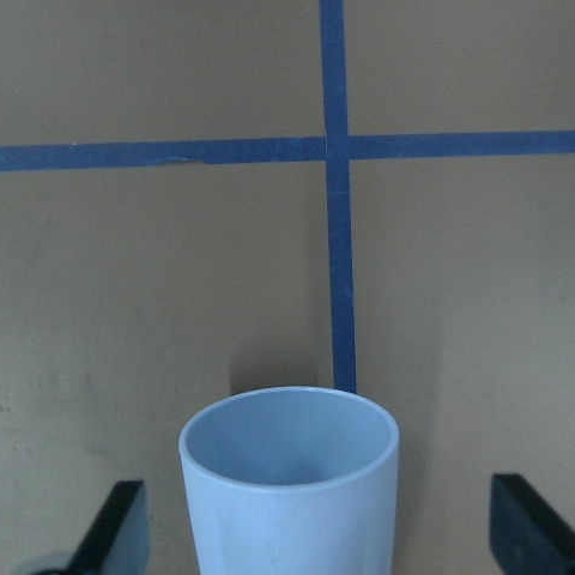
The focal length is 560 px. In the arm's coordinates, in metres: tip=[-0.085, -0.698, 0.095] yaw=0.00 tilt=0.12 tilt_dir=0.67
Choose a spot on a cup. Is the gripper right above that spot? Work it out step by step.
Cup: pixel (290, 467)
Going straight down, the gripper lands at: (312, 484)
Offset right in the picture ≈ 0.001 m
Offset up in the picture ≈ -0.019 m (as if seen from straight overhead; perspective puts the point's pixel above the landing spot)
Picture right, in the arm's axes = (cos(yaw), sin(yaw)) = (cos(0.00), sin(0.00)) = (1.000, 0.000)
Picture up, in the arm's axes = (-sin(yaw), cos(yaw)) = (0.000, 1.000)
Move = offset right × picture right + offset up × picture up = 0.001 × (1.000, 0.000) + (-0.019) × (0.000, 1.000) = (0.001, -0.019) m
Goal = tip + move = (-0.085, -0.698) + (0.001, -0.019) = (-0.084, -0.717) m
Distance to move = √(0.001² + (-0.019)²) = 0.019 m
Lined up (within 0.02 m)? 0.019 < 0.02, so yes
